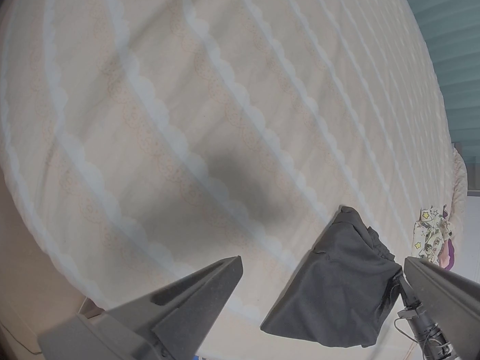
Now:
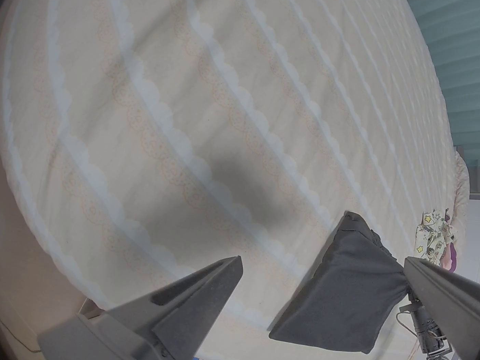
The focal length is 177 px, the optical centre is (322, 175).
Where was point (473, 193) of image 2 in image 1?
[471, 190]
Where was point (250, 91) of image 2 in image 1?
[247, 87]
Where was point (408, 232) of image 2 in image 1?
[406, 228]
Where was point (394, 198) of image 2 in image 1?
[391, 195]
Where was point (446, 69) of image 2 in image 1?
[444, 66]
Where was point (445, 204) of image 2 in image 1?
[443, 201]
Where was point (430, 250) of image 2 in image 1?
[428, 246]
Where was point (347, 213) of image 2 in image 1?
[342, 207]
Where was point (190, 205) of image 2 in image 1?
[186, 202]
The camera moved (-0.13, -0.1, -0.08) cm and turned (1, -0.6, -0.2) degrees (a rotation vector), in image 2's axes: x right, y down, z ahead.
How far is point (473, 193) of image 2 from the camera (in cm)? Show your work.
Match in image 1: (471, 190)
Lens distortion: too large to triangulate
Estimated depth: about 128.0 cm
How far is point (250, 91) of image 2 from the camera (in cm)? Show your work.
Match in image 1: (247, 87)
Lens distortion: too large to triangulate
Estimated depth: about 16.2 cm
